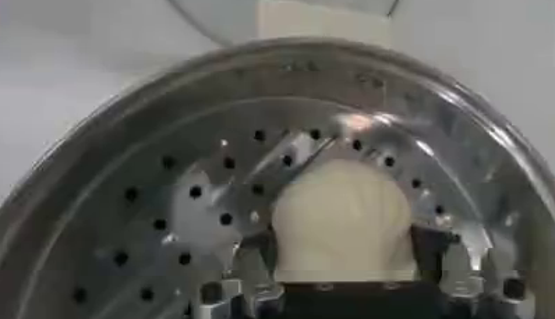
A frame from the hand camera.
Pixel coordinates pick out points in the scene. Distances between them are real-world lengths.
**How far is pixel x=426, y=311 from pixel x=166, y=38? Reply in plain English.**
Approximately 37.5 centimeters.

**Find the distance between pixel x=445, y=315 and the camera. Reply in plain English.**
Roughly 12.8 centimeters from the viewpoint.

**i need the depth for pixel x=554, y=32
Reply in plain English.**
Pixel x=554, y=32 sits about 52.4 centimeters away.

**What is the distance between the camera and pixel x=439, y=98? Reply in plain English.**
The depth is 23.4 centimeters.

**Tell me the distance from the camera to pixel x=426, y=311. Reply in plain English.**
About 12.7 centimeters from the camera.

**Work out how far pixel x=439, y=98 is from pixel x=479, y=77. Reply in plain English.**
30.0 centimeters

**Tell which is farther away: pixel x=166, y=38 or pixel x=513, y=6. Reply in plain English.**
Pixel x=513, y=6, by depth.

